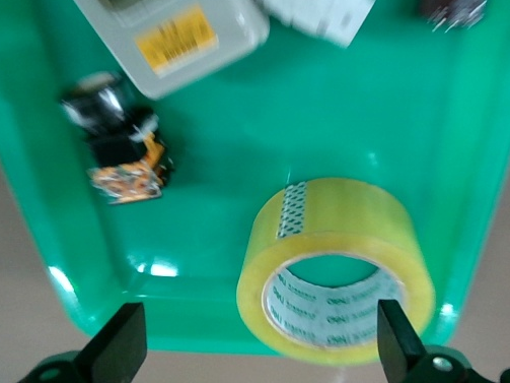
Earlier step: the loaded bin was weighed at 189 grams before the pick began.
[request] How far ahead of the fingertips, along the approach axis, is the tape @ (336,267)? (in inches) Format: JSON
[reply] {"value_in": 4.1}
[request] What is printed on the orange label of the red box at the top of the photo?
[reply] The box-like object with the orange label is light grey, not red, and the print is too blurry to read.
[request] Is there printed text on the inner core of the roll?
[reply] Yes, the inside of the core has printed text on it.
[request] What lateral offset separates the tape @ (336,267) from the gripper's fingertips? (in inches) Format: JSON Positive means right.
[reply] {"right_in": 1.7}
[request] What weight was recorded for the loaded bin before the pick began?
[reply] The loaded bin was recorded at 189 grams.
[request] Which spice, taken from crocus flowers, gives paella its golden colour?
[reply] Saffron
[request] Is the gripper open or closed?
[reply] It is open.
